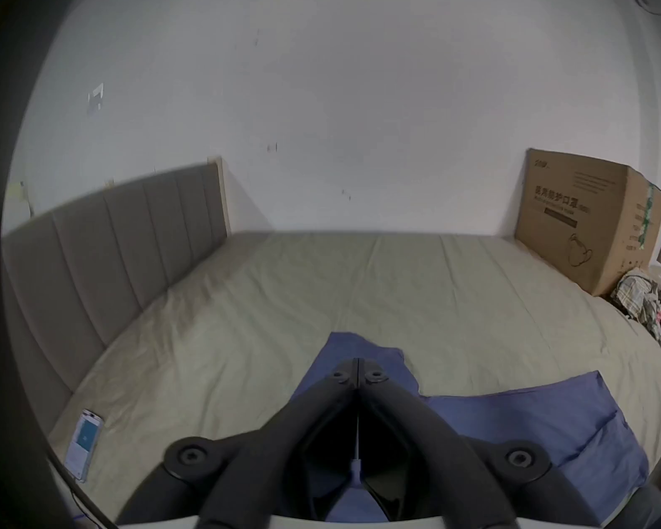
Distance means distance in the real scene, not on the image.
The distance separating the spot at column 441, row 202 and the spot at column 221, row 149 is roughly 108.6 centimetres.
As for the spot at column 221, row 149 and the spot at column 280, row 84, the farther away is the spot at column 221, row 149.
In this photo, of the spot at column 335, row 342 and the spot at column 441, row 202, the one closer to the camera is the spot at column 335, row 342.
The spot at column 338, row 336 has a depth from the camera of 48.2 centimetres.
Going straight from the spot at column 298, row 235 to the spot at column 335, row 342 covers 66.5 centimetres.
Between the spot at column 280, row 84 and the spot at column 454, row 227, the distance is 106.4 centimetres.
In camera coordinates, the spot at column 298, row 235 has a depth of 104.7 centimetres.
